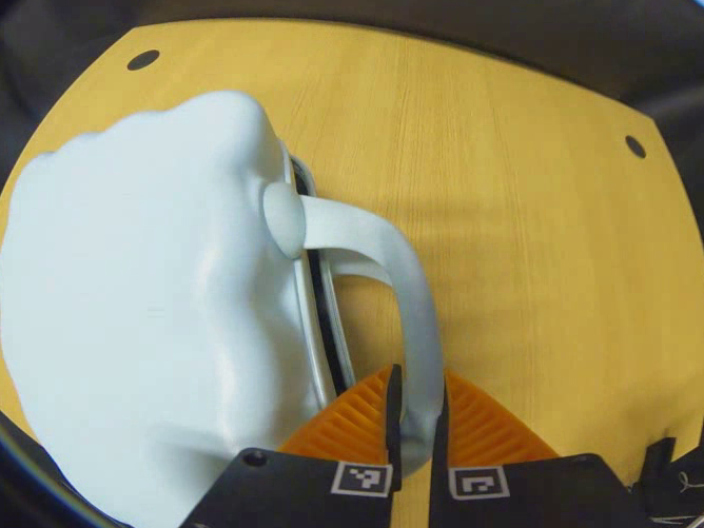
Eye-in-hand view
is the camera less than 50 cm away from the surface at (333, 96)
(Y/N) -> Y
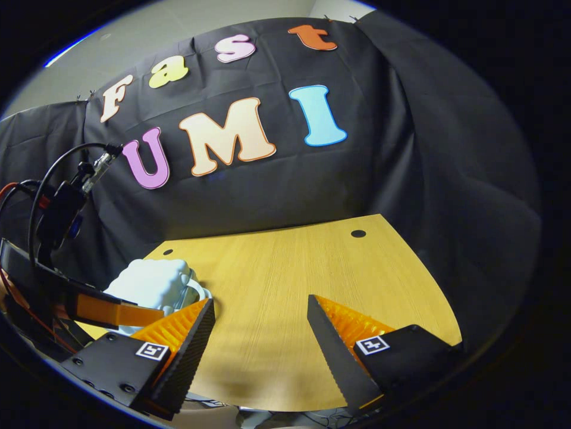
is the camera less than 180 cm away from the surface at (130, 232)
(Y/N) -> Y
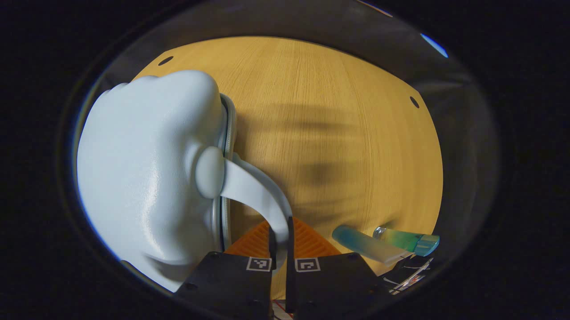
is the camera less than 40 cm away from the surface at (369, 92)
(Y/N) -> Y
